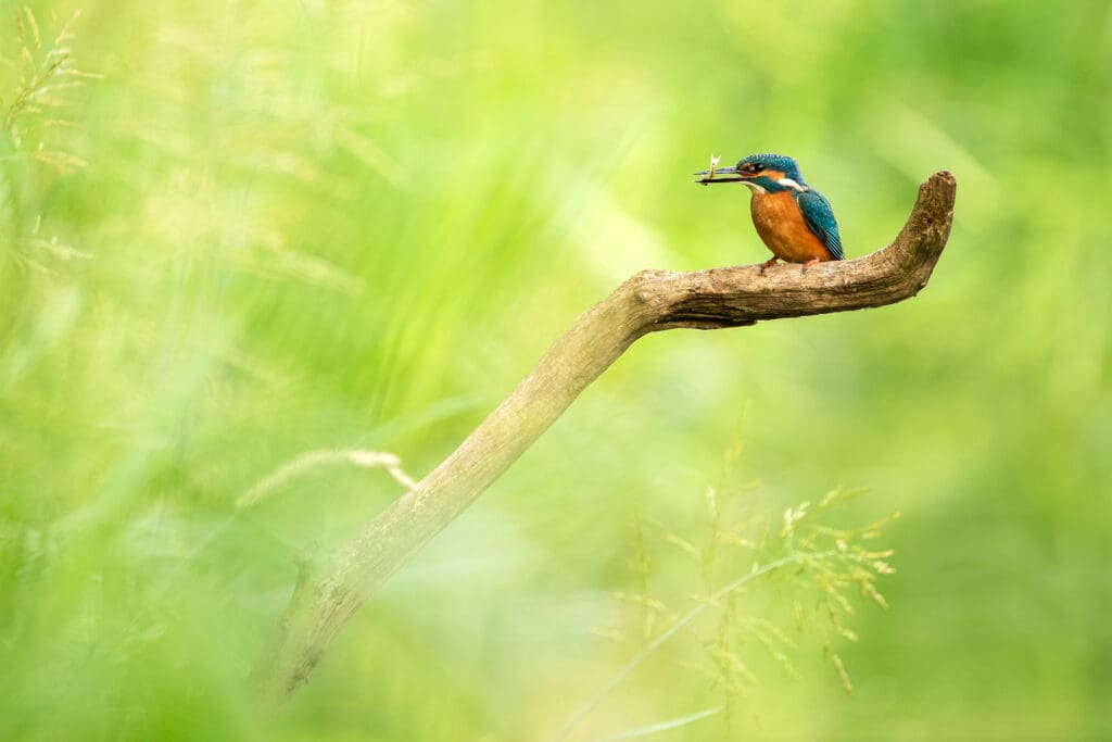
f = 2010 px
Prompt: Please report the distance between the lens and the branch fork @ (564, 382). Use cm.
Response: 149.2 cm

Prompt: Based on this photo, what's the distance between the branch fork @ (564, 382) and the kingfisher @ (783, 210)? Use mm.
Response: 265 mm

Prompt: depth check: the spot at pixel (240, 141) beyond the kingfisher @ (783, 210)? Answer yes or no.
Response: yes

